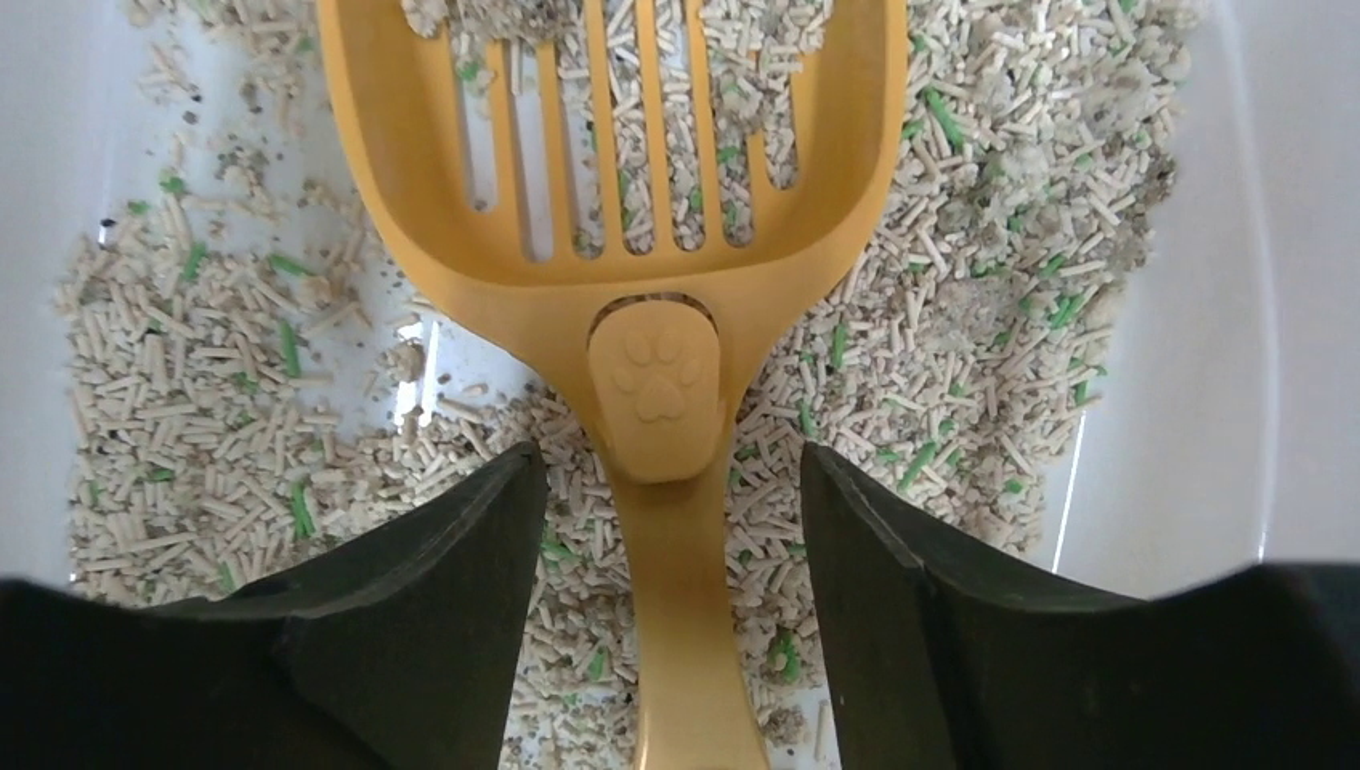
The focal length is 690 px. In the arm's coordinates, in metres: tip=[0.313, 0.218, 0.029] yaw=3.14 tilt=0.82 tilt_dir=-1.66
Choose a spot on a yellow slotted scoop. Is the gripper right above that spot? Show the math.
Yellow slotted scoop: at (648, 329)
Going straight down, the gripper lands at: (645, 464)
Offset right in the picture ≈ 0.000 m
Offset up in the picture ≈ 0.028 m
Picture right, in the arm's axes = (cos(yaw), sin(yaw)) = (cos(3.14), sin(3.14)) = (-1.000, 0.002)
Picture up, in the arm's axes = (-sin(yaw), cos(yaw)) = (-0.002, -1.000)
Move = offset right · picture right + offset up · picture up = 0.000 · (-1.000, 0.002) + 0.028 · (-0.002, -1.000) = (0.000, -0.028) m
Goal = tip + move = (0.313, 0.218) + (0.000, -0.028) = (0.313, 0.190) m
Length of the move = √(0.000² + (-0.028)²) = 0.028 m
Lined up (within 0.02 m)? 0.028 ≥ 0.02, so no
